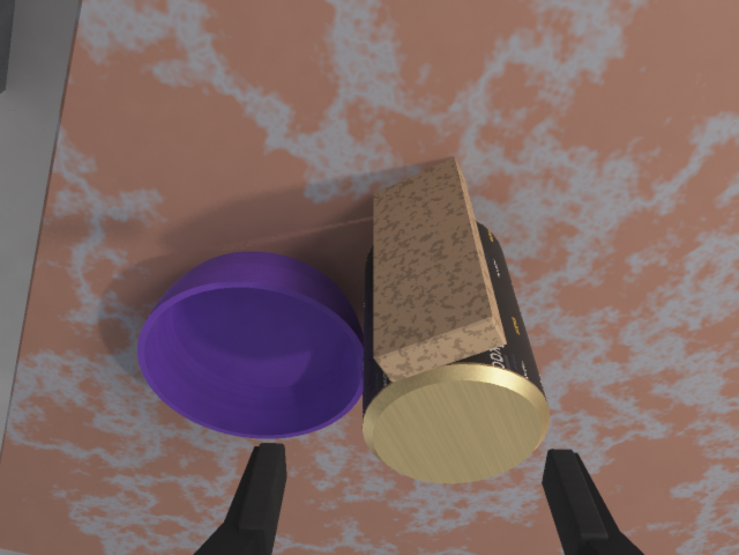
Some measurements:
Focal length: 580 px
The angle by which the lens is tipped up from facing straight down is 39 degrees.
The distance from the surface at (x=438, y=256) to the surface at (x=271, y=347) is 16.1 centimetres.
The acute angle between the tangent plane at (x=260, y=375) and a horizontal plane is 0 degrees.
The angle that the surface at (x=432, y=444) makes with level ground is 0 degrees.
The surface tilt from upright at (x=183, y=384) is 10 degrees.
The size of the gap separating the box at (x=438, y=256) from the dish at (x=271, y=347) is 4.4 centimetres.
